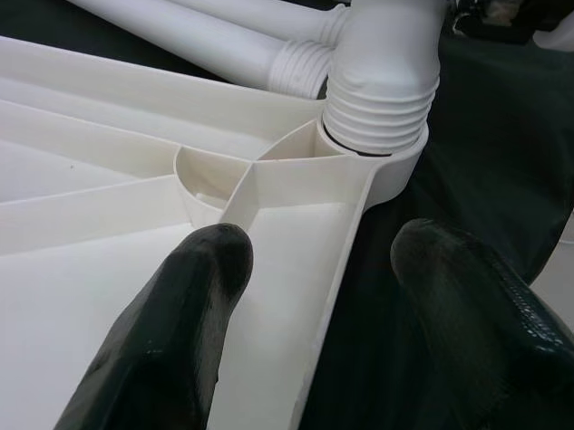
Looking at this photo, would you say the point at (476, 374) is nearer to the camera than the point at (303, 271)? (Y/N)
Y
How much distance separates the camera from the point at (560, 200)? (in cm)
24 centimeters
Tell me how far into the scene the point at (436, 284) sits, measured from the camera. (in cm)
8 centimeters
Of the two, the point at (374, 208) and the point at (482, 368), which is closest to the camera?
The point at (482, 368)
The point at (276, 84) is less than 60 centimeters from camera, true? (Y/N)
Y
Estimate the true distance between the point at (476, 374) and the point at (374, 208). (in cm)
17 centimeters
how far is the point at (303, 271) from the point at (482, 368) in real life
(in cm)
12 centimeters
